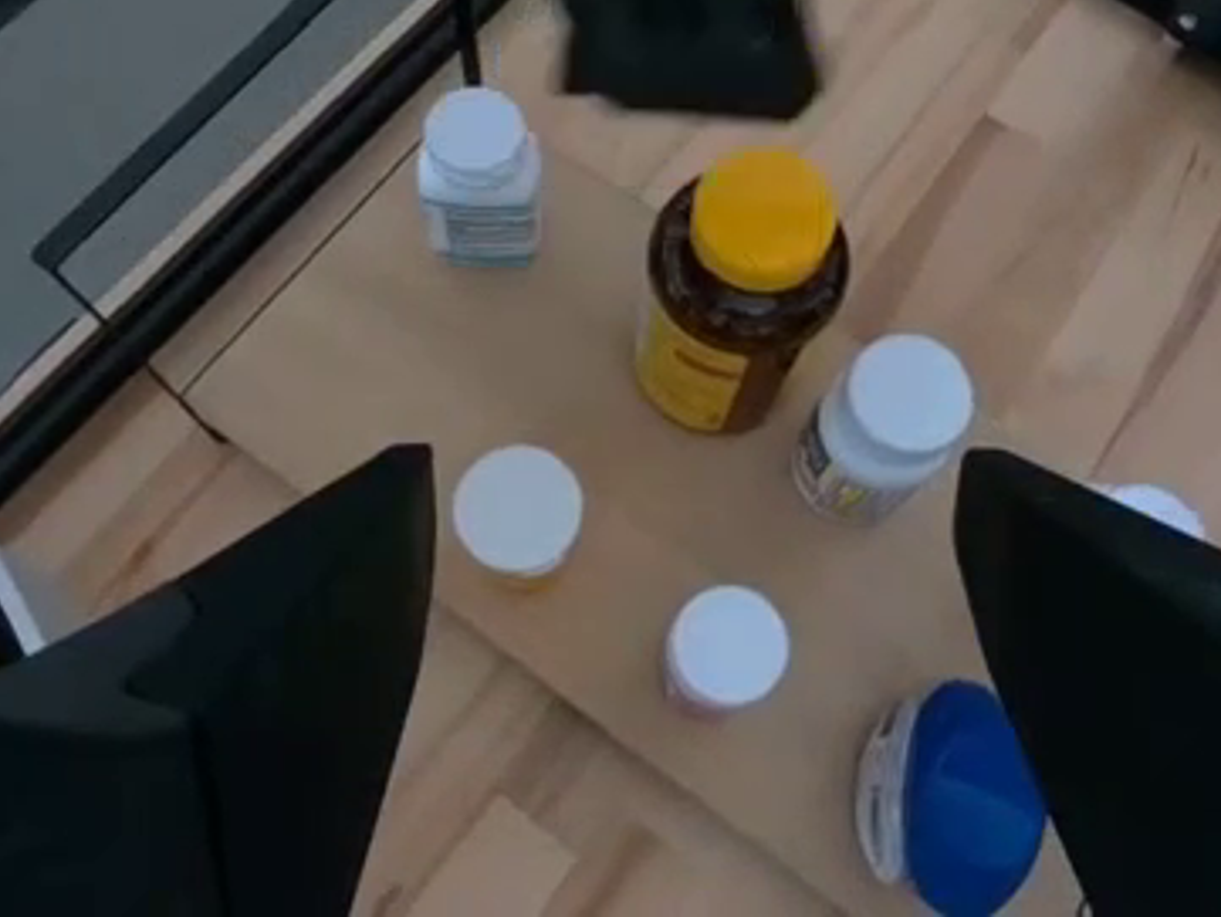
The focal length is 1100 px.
<question>Measure the width of the white-capped bottle @ x=884, y=438 from the image.</question>
<answer>roughly 4.7 centimeters</answer>
